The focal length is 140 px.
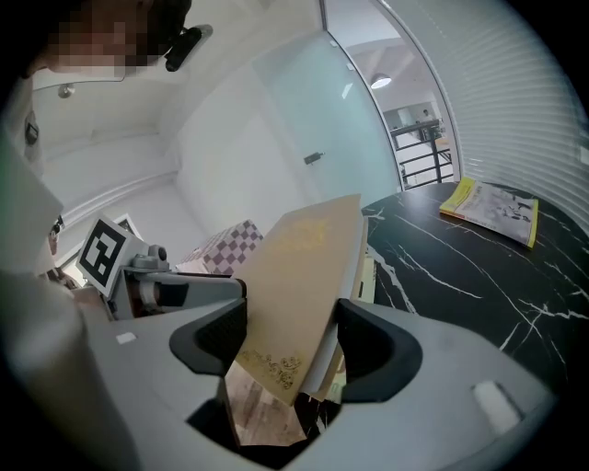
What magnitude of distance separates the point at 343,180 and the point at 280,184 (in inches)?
27.87

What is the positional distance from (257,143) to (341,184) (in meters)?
1.047

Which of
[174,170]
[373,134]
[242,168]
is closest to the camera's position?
[373,134]

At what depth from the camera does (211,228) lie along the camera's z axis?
2.168 meters

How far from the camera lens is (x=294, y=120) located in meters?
1.184

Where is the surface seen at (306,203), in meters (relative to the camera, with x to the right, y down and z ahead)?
(0.132, -0.334, 1.590)

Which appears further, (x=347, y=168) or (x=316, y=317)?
(x=347, y=168)

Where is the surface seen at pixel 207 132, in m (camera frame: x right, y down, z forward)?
(-1.148, -1.314, 1.418)

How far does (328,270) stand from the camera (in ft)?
0.320

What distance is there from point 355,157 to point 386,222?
117.8 cm

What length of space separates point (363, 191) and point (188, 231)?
2.672 meters

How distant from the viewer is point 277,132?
4.182 ft

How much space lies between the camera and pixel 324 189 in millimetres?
1461

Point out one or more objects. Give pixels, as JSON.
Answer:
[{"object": "yellow book", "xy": [493, 212]}]

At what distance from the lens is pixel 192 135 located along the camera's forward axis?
1.470 m

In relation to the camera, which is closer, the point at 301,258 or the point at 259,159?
the point at 301,258

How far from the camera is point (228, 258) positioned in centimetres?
100.9

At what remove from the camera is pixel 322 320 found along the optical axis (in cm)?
7.1
